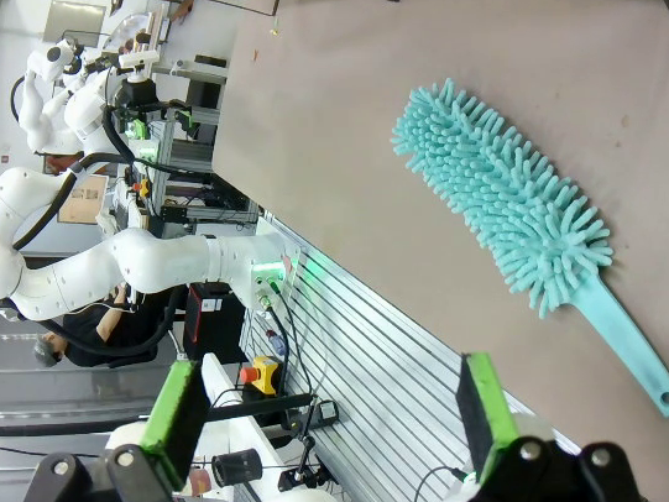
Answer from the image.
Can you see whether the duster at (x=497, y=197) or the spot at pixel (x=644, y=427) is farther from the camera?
The duster at (x=497, y=197).

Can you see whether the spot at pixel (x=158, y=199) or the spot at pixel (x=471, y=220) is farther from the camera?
The spot at pixel (x=158, y=199).

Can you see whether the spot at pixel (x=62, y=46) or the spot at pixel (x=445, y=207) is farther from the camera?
The spot at pixel (x=62, y=46).

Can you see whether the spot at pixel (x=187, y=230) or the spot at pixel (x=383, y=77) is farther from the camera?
The spot at pixel (x=187, y=230).

